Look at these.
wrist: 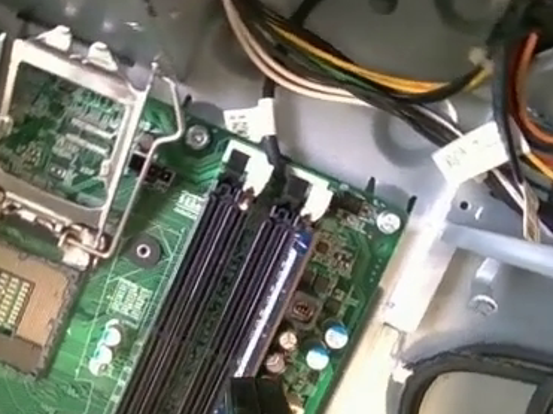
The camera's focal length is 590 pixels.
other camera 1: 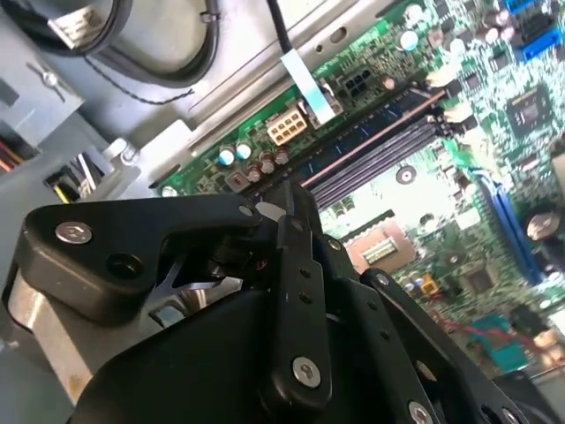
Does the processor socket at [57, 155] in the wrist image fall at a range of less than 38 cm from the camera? yes
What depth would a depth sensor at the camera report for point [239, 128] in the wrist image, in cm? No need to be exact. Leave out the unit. 21
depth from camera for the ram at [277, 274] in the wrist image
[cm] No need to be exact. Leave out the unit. 20
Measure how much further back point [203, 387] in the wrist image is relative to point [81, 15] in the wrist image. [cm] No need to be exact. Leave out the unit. 6
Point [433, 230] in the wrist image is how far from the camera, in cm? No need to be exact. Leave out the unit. 22
